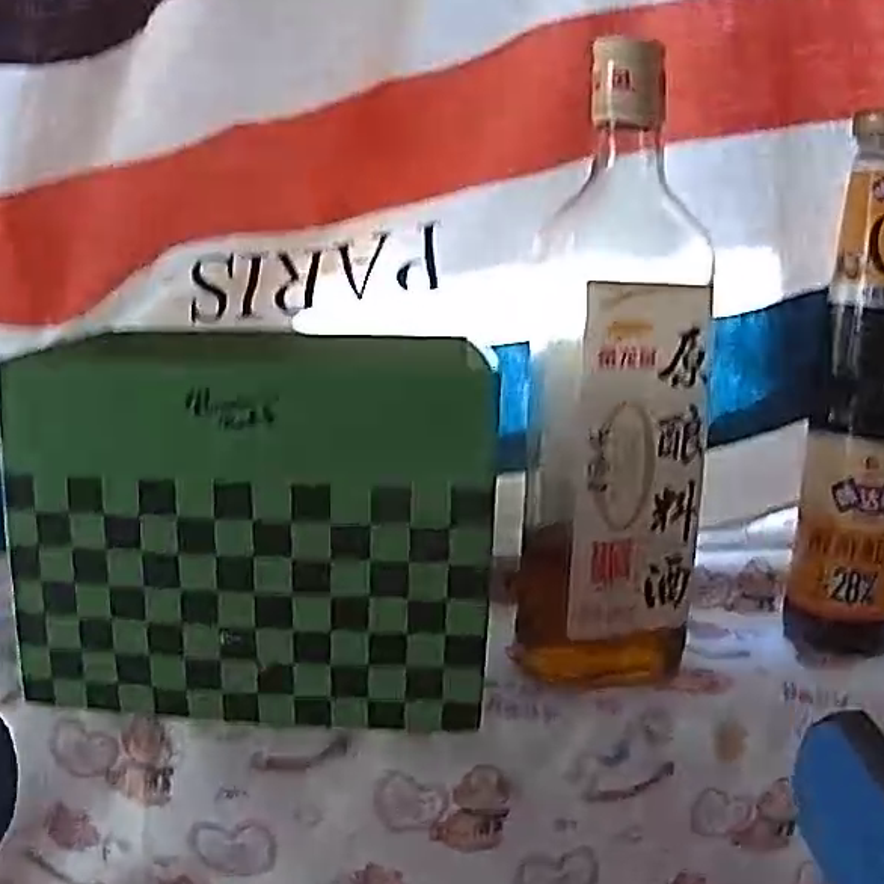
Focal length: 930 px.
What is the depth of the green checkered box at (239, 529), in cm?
32.7
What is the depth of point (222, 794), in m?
0.34
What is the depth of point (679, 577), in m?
0.36
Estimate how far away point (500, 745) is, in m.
0.34
